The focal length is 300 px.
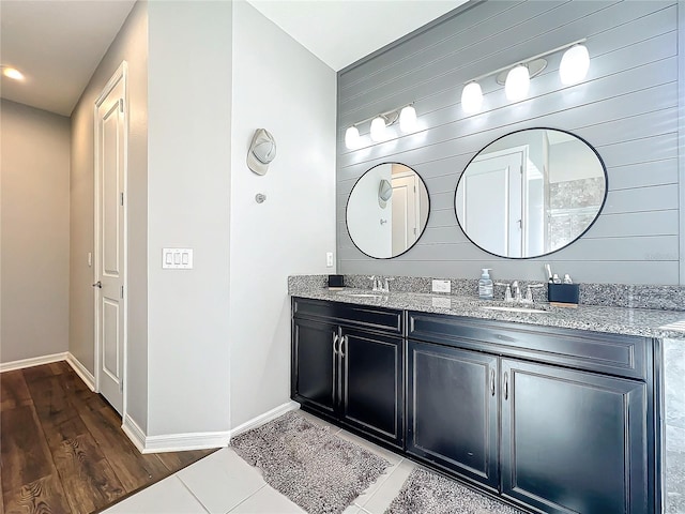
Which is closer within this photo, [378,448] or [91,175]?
[378,448]

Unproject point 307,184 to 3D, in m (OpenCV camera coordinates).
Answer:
(-0.28, -0.59, 2.46)

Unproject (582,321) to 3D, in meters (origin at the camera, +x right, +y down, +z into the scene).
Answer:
(0.92, 0.25, 1.16)

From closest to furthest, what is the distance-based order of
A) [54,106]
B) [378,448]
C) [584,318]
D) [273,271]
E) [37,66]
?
[584,318], [378,448], [273,271], [37,66], [54,106]

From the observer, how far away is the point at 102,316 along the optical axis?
8.11ft

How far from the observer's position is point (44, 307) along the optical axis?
3275mm

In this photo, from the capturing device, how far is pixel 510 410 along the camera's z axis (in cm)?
133

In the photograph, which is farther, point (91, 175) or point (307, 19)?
point (91, 175)

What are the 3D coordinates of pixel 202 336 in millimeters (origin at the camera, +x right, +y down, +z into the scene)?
(-856, 489, 1855)

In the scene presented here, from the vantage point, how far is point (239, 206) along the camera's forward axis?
194 cm

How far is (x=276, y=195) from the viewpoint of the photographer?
2.20m

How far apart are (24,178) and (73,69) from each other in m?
1.34

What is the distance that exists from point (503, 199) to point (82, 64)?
354 cm

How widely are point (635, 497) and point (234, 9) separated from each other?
3.10 meters

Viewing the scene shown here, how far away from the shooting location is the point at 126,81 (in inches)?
80.4

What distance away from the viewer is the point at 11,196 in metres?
3.05

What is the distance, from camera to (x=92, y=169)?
2.74m

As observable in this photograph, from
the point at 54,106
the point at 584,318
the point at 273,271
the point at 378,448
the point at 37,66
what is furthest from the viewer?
the point at 54,106

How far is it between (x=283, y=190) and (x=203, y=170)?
1.86 feet

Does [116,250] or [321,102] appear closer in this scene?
[116,250]

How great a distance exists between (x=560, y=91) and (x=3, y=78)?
175 inches

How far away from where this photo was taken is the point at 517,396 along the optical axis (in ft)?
4.30

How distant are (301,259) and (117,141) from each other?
160 centimetres
